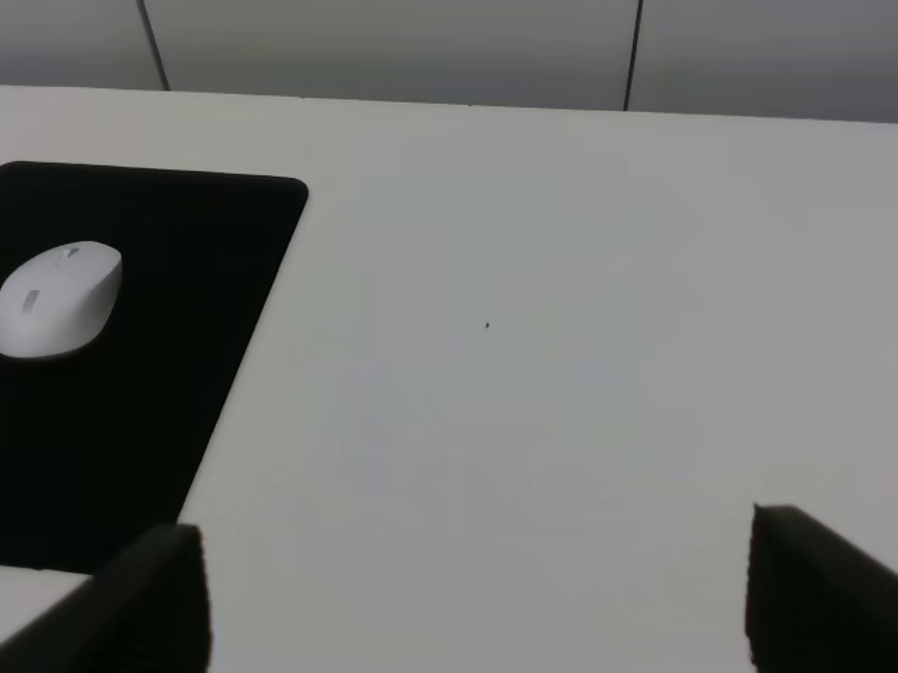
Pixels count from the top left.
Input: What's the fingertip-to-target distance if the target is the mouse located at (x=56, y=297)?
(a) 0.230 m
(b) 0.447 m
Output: (b) 0.447 m
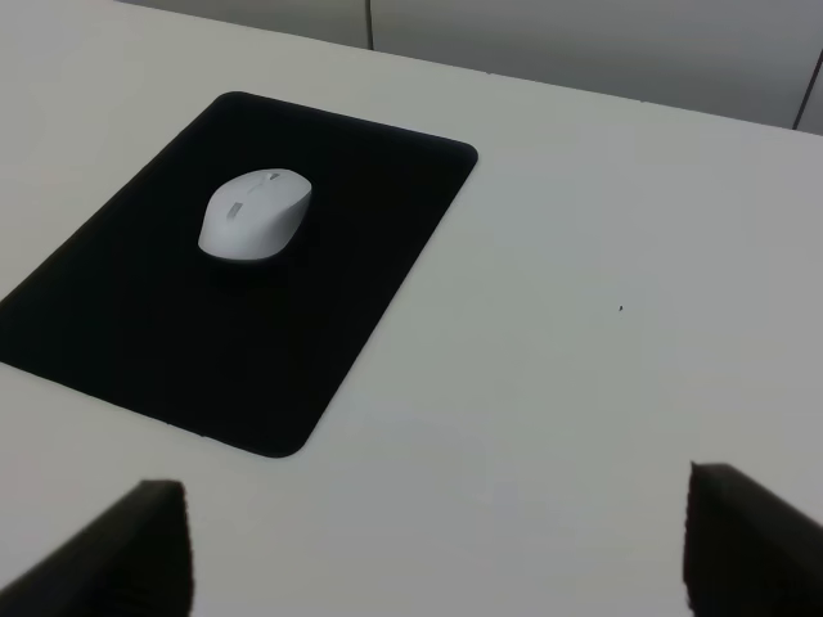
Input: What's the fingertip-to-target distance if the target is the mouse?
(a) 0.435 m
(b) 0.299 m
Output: (a) 0.435 m
